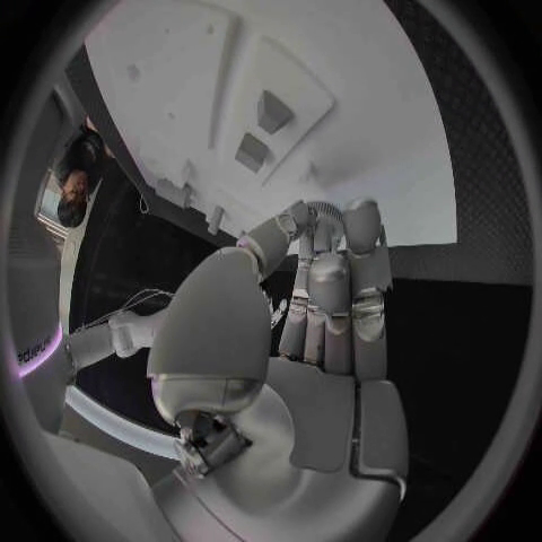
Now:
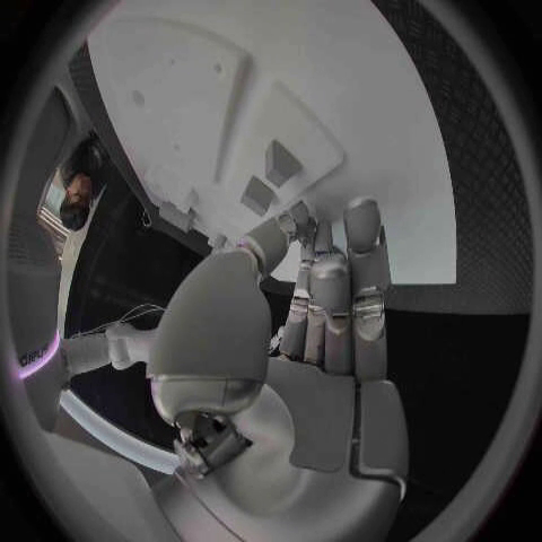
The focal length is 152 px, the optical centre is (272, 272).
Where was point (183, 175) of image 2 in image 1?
[178, 146]
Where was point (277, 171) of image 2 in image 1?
[268, 115]
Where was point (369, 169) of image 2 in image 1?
[361, 115]
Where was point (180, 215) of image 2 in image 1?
[176, 191]
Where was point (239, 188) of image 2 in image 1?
[234, 150]
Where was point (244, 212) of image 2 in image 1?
[239, 174]
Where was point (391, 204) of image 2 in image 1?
[386, 152]
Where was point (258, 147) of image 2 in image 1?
[250, 102]
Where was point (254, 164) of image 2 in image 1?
[247, 120]
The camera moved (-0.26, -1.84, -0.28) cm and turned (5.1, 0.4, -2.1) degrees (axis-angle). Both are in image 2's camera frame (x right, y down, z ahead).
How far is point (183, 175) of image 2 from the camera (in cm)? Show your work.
Match in image 1: (178, 146)
Lens distortion: too large to triangulate
Depth by eye ~ 14.6 cm
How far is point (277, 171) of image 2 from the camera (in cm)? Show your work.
Match in image 1: (268, 115)
Lens distortion: too large to triangulate
Depth by eye ~ 7.4 cm
